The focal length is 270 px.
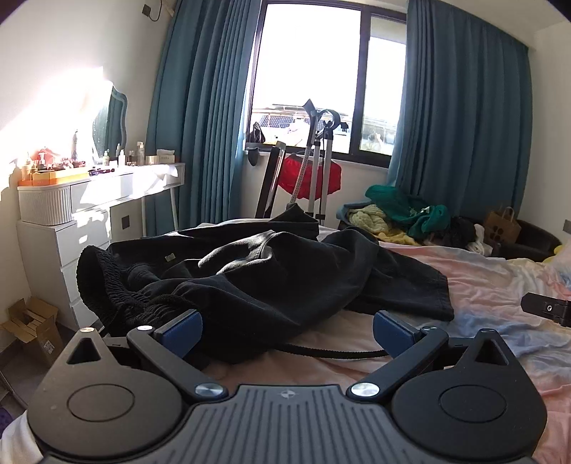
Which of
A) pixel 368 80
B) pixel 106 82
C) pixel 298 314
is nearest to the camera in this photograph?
pixel 298 314

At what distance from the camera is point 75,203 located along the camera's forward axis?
83.0 centimetres

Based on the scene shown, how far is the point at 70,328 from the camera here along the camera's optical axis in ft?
2.929

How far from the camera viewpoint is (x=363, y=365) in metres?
0.331

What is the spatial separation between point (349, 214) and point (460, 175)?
97.1 centimetres

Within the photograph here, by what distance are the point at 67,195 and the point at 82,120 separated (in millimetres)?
621

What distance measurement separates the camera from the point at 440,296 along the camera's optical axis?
515 millimetres

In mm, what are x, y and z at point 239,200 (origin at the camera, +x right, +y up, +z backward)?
(-375, 365, -1968)

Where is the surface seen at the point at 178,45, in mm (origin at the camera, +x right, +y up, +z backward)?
(-877, 1619, -1523)

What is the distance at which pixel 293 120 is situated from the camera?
1.960m

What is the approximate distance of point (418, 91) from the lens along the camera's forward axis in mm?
1492

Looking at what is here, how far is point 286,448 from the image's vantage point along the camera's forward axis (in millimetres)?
42

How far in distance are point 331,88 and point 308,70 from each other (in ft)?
0.800

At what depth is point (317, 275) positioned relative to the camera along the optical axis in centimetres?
46.0

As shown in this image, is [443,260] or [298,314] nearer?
[298,314]

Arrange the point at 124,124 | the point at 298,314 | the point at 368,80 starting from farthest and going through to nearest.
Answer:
the point at 368,80 > the point at 124,124 > the point at 298,314

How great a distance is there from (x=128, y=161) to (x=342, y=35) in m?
1.907

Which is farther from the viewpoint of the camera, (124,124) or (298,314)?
(124,124)

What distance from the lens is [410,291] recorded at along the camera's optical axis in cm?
54.5

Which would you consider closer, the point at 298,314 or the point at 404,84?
the point at 298,314

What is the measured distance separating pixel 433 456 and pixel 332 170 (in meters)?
1.580

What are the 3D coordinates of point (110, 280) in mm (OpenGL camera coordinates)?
(-277, -49, -345)

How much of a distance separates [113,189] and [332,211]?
145.4 centimetres
